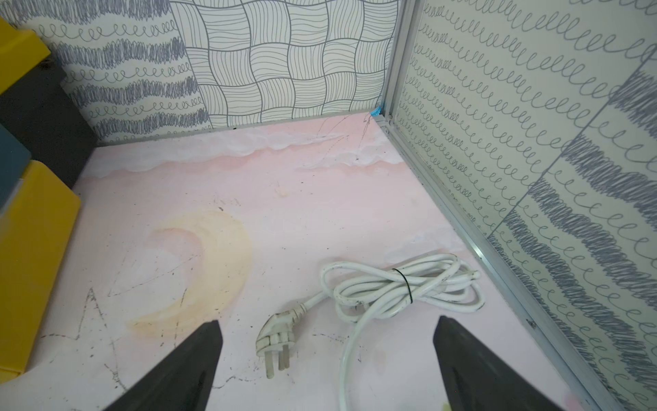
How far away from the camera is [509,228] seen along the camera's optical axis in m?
0.327

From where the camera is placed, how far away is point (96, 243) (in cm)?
29.0

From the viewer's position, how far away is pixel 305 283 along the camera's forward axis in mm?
266

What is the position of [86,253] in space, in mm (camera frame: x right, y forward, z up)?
(-292, 281, -61)

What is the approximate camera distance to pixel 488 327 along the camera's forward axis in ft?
0.789

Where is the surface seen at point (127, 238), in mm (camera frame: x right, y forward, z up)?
(-255, 296, -45)

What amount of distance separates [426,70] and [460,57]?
83 millimetres

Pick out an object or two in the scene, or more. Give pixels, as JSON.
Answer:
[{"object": "glossy white cable", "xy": [390, 288]}]

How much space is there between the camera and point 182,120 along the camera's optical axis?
45.6cm

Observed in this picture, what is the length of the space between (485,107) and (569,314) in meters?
0.265

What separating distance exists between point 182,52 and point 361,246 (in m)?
0.412

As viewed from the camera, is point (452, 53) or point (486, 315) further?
point (452, 53)

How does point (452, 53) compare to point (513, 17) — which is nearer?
point (513, 17)

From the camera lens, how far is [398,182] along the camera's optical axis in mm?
375

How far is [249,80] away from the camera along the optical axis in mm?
441

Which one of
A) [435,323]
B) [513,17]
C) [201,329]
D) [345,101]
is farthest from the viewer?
[345,101]

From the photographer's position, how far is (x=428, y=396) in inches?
8.05

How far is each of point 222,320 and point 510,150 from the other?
404 mm
